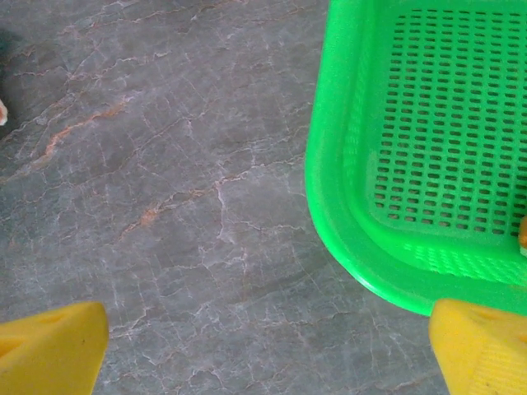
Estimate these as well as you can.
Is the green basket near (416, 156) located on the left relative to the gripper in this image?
No.
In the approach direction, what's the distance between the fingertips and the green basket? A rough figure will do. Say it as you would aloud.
Sixteen centimetres.
